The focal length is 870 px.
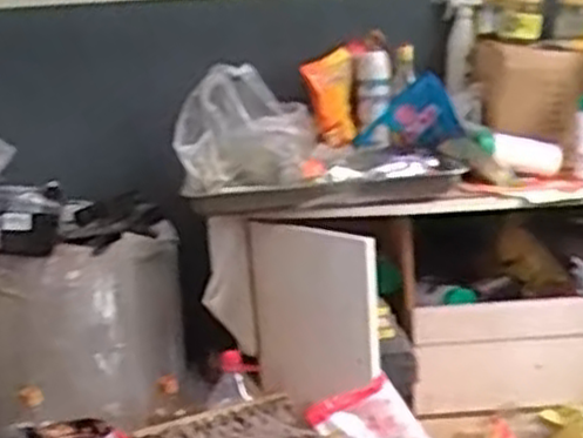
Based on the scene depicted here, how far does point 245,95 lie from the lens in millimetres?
1512

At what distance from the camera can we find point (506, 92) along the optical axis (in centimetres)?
157.0

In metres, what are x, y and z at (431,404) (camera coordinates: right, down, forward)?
(0.256, 0.340, 1.592)

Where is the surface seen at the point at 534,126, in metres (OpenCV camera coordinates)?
(0.442, -0.168, 1.604)

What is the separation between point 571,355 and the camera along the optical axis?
62.47 inches

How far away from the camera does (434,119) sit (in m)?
1.570

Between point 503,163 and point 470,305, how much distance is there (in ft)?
0.873

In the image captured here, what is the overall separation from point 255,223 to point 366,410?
1.186 ft

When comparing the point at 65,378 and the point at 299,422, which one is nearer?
the point at 299,422

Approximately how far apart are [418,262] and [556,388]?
34.4 centimetres

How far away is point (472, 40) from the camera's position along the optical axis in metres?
1.835

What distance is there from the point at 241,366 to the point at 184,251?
0.235 metres

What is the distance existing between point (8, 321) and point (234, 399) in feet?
1.501

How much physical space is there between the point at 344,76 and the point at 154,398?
715mm

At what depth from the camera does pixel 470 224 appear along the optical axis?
1.608 metres

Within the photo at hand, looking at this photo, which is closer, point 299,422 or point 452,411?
point 299,422

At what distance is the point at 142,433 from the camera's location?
1.372 m

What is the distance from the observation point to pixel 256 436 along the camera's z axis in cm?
136.8

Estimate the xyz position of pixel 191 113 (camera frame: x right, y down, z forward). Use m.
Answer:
(-0.172, -0.182, 1.510)

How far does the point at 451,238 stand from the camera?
63.10 inches

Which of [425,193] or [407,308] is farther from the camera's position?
[407,308]
